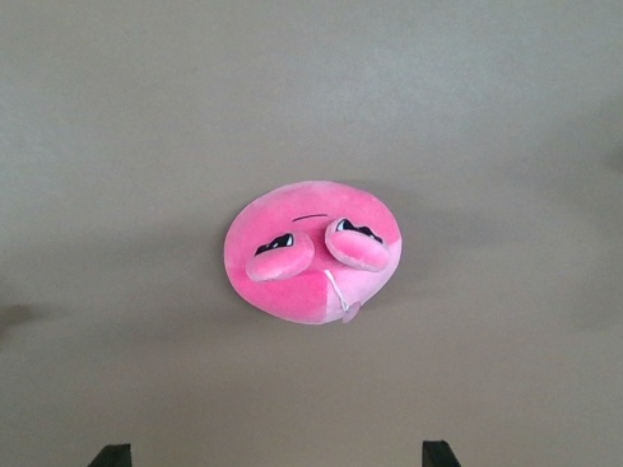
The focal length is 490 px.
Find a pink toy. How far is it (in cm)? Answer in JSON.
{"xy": [314, 244], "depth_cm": 44.9}
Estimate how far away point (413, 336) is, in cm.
62.6
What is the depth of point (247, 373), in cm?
64.4
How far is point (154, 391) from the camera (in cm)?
65.4
